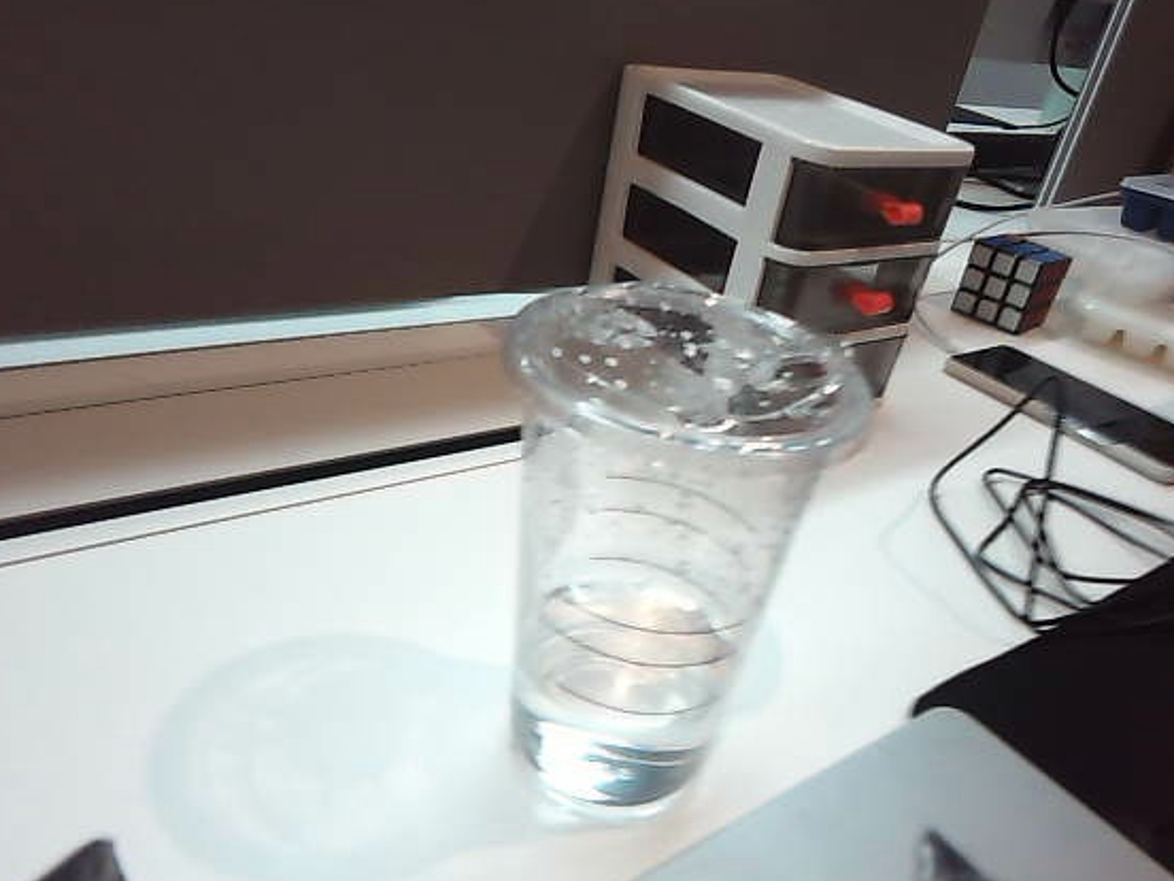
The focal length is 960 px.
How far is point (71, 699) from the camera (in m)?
0.301
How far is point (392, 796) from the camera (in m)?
0.291
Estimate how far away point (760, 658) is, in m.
0.375
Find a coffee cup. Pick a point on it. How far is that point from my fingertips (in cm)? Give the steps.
Where the fingertips would meet: pixel (512, 872), depth ≈ 9.5 cm
Coffee cup: pixel (671, 545), depth ≈ 23.4 cm
Ahead = object depth - fingertip depth = 23.4 - 9.5 = 13.9 cm
Right of the fingertips ≈ 2.5 cm
Down from the fingertips ≈ -2.3 cm
Total distance = √(ahead² + right² + down²) = √(13.9² + 2.5² + (-2.3)²) = 14.3 cm
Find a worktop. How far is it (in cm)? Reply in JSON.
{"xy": [164, 609], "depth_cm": 34.2}
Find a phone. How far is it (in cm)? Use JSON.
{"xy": [1083, 411], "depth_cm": 61.9}
